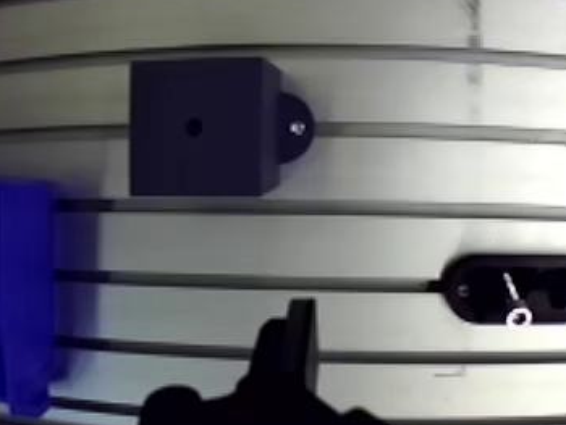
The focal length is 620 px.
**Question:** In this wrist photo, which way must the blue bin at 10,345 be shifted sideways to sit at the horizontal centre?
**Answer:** right

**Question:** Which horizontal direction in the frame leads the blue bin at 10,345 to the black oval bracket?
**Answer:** right

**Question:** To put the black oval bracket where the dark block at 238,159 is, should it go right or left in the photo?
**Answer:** left

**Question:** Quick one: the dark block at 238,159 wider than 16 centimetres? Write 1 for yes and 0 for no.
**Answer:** 0

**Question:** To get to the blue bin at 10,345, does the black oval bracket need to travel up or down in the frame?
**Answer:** down

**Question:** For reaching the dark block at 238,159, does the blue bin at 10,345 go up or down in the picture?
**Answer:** up

